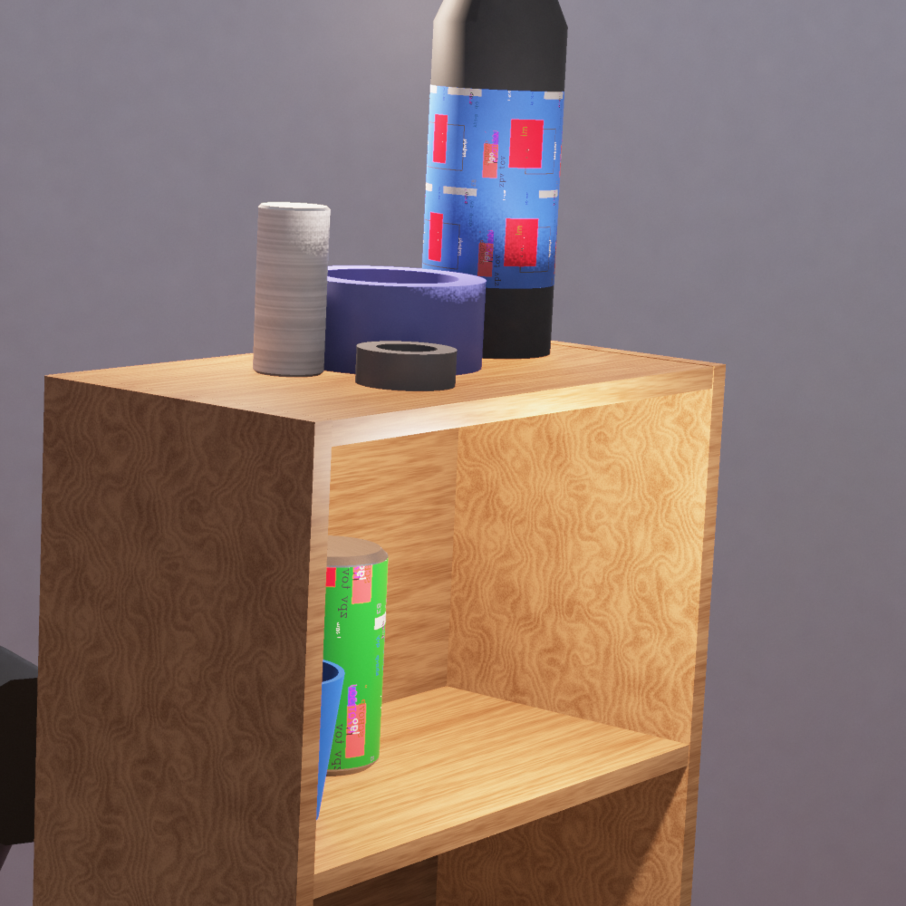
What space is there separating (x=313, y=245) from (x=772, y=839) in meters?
3.382

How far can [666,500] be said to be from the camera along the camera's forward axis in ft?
5.006

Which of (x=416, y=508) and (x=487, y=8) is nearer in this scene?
(x=487, y=8)

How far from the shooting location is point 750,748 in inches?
179.79

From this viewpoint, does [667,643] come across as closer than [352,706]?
No

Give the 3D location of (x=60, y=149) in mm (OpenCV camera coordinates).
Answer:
(-655, -506, 4402)

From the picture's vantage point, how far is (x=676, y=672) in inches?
60.38

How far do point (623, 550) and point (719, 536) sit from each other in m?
2.981

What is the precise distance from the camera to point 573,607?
1574 mm

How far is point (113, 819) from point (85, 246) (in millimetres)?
3171

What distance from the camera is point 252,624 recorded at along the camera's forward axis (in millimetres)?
1262

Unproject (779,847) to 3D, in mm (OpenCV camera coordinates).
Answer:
(569, 687, 4596)

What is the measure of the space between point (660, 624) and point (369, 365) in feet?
0.949

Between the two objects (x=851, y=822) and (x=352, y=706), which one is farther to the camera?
(x=851, y=822)

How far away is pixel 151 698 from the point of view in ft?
4.293

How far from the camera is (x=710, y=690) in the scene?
4550 millimetres

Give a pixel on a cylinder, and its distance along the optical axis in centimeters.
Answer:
(291, 289), 136.3 centimeters

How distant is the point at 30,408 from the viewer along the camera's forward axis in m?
4.473
